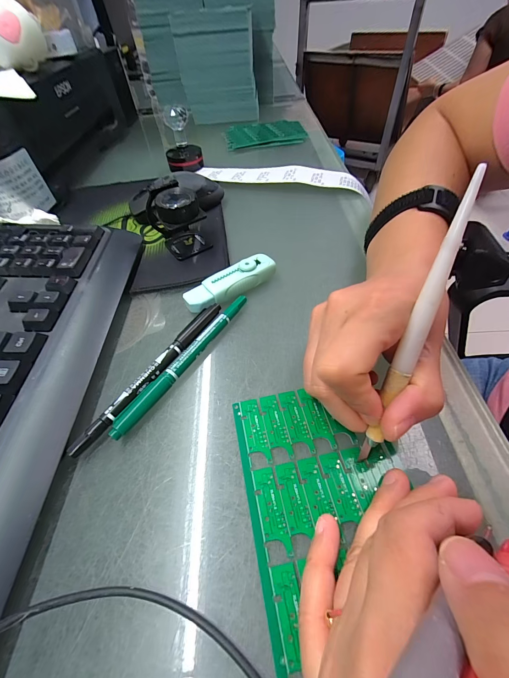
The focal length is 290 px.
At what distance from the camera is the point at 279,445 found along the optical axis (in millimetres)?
170

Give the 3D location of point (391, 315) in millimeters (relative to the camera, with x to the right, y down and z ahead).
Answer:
(64, -11, 134)

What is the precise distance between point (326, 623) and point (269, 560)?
3.3cm

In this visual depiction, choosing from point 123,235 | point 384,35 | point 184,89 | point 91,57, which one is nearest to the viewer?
point 123,235

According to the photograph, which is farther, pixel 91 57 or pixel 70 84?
pixel 91 57

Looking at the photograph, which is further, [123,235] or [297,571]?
[123,235]

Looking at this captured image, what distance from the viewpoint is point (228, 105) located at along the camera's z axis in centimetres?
55.0

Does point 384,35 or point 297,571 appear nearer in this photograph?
point 297,571

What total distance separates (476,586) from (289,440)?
0.350 ft

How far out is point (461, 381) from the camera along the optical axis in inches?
7.66

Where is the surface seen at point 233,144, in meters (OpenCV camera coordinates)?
(-0.036, -0.330, 0.484)

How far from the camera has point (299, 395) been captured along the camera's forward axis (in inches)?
7.48

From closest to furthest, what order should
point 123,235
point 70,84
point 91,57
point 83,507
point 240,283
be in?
1. point 83,507
2. point 240,283
3. point 123,235
4. point 70,84
5. point 91,57

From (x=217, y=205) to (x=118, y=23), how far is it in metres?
0.856

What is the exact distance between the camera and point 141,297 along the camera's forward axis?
0.866ft

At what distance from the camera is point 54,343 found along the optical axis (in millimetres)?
205

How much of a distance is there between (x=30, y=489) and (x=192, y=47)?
682 millimetres

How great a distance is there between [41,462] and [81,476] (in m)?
0.023

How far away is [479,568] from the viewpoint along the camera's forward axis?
0.244ft

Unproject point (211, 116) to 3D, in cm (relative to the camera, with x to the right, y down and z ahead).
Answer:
(-8.5, -43.7, 56.0)

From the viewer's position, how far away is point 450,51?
1.478 metres

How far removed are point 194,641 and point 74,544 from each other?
7.6 cm

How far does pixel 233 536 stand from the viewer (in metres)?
0.144
